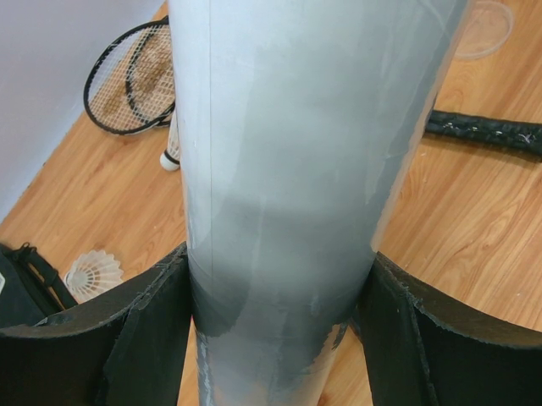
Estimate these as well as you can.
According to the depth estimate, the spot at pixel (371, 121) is 3 in from the camera.
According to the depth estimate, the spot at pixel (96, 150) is 23 in from the camera.
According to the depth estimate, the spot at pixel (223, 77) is 3 in from the camera.
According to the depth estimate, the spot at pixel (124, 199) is 20 in from the camera.
